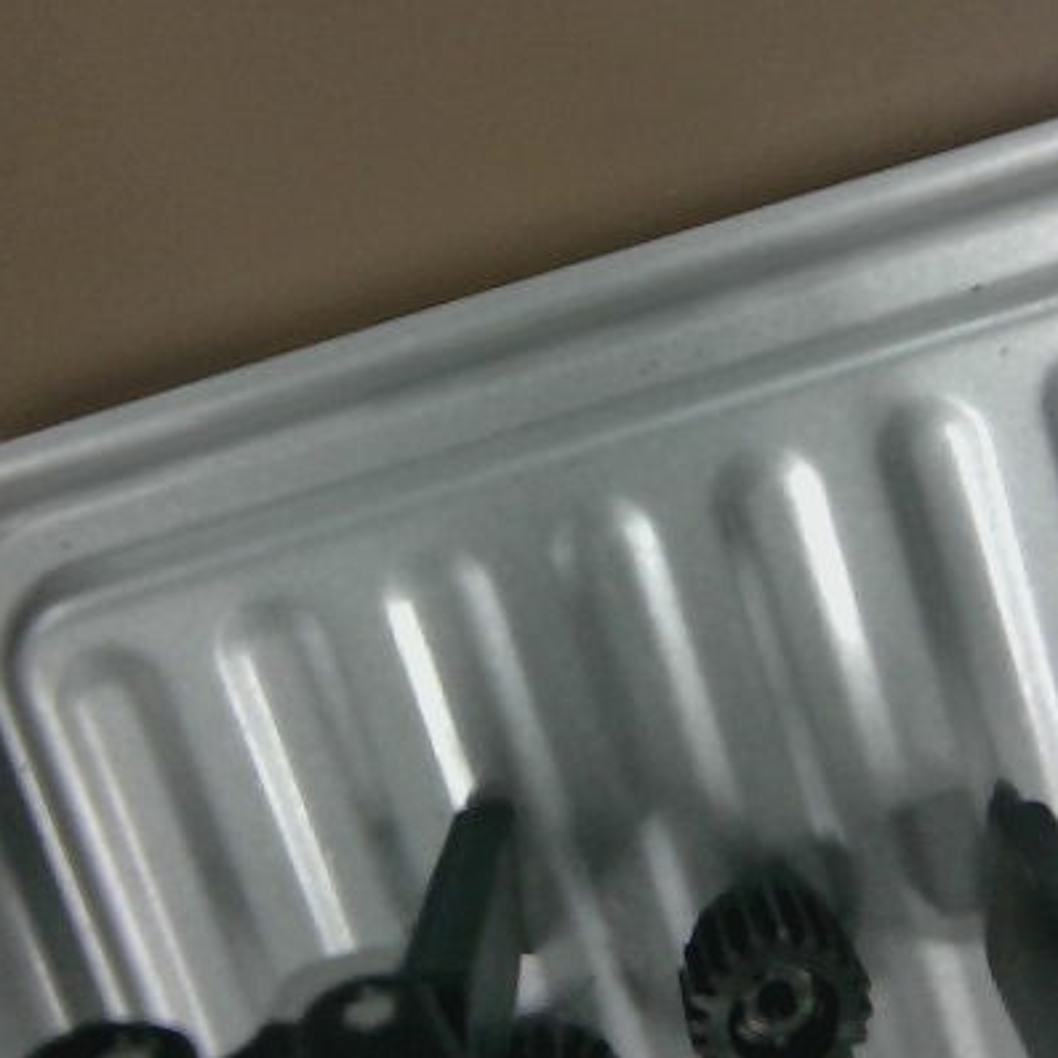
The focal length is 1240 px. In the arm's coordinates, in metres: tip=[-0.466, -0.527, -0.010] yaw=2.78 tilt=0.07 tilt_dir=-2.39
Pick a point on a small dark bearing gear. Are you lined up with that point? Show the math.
Small dark bearing gear: pixel (776, 990)
Going straight down, the gripper lands at: (752, 867)
Error right in the picture ≈ 0.001 m
Error up in the picture ≈ -0.009 m
Picture right, in the arm's axes = (cos(yaw), sin(yaw)) = (cos(2.78), sin(2.78)) = (-0.935, 0.354)
Picture up, in the arm's axes = (-sin(yaw), cos(yaw)) = (-0.354, -0.935)
Move = error right × picture right + error up × picture up = 0.001 × (-0.935, 0.354) + (-0.009) × (-0.354, -0.935) = (0.002, 0.009) m
Goal = tip + move = (-0.466, -0.527) + (0.002, 0.009) = (-0.464, -0.518) m
Length of the move = √(0.002² + 0.009²) = 0.009 m
Lined up (within 0.02 m)? 0.009 < 0.02, so yes
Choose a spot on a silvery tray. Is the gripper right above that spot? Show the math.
Silvery tray: pixel (606, 371)
Going straight down, the gripper lands at: (752, 867)
Error right in the picture ≈ -0.017 m
Error up in the picture ≈ 0.064 m
Picture right, in the arm's axes = (cos(yaw), sin(yaw)) = (cos(2.78), sin(2.78)) = (-0.935, 0.354)
Picture up, in the arm's axes = (-sin(yaw), cos(yaw)) = (-0.354, -0.935)
Move = error right × picture right + error up × picture up = -0.017 × (-0.935, 0.354) + 0.064 × (-0.354, -0.935) = (-0.007, -0.066) m
Goal = tip + move = (-0.466, -0.527) + (-0.007, -0.066) = (-0.473, -0.593) m
Length of the move = √((-0.007)² + (-0.066)²) = 0.066 m
Lined up (within 0.02 m)? 0.066 ≥ 0.02, so no
